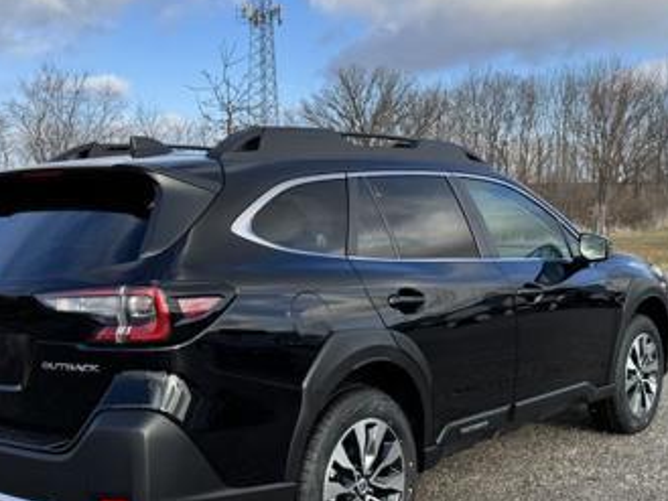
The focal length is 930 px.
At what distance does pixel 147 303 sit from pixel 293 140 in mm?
1226

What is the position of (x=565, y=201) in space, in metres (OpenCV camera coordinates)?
(10.10, -2.10, 41.07)

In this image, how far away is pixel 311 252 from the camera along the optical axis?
12.0ft

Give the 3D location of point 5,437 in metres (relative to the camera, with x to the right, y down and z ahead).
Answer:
(-1.17, 0.67, 3.25)

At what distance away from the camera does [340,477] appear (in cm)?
360

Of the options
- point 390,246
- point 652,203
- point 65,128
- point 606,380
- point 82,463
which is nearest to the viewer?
point 82,463

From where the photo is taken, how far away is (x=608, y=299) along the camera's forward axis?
5539 millimetres

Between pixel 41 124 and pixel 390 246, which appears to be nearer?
pixel 390 246

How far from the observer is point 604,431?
6016mm

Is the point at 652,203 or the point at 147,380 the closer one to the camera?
the point at 147,380

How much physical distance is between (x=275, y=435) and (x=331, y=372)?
34 centimetres

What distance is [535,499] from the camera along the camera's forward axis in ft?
15.4

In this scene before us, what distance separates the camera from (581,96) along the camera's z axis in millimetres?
48283

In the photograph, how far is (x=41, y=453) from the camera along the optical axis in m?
3.09

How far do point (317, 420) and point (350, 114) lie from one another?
2236 centimetres

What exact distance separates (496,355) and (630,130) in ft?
136

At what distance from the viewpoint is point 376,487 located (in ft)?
12.3

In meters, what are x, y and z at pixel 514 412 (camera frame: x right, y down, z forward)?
(0.91, 0.82, 4.69)

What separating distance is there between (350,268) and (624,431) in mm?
2998

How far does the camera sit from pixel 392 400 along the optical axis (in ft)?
12.6

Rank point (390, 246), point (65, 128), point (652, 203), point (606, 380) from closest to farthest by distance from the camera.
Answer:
point (390, 246) < point (606, 380) < point (65, 128) < point (652, 203)

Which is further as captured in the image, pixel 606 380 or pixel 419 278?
pixel 606 380

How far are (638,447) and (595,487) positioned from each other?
0.95m
